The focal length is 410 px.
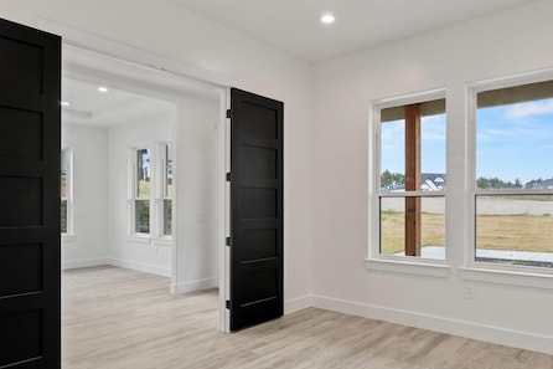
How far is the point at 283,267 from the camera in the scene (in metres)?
4.54

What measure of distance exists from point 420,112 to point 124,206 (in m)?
6.40

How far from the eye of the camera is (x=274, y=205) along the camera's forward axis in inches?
176

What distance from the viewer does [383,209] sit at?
14.7 ft

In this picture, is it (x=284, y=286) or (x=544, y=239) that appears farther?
(x=284, y=286)

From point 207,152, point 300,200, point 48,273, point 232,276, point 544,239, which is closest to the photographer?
point 48,273

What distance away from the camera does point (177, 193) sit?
241 inches

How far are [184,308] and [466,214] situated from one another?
345 centimetres

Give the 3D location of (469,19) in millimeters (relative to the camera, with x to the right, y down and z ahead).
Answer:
(1801, -1528, 3758)

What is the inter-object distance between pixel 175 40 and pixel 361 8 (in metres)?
1.64

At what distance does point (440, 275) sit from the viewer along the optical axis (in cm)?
382

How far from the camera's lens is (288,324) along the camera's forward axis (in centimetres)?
415

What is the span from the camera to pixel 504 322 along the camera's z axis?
339 cm

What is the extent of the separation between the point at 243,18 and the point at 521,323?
3722mm

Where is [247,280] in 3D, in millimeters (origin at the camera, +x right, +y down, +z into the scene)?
(-289, 979, 4124)

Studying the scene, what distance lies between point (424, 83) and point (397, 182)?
1045 millimetres

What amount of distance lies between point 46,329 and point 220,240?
1700 millimetres

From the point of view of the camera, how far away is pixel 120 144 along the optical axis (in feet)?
28.6

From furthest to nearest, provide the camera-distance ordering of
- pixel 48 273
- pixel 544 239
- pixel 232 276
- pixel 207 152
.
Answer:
pixel 207 152 → pixel 232 276 → pixel 544 239 → pixel 48 273

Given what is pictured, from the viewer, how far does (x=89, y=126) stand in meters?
8.78

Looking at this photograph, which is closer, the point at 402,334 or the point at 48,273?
the point at 48,273

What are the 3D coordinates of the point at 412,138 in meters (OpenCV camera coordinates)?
(1.47, -0.49, 4.30)
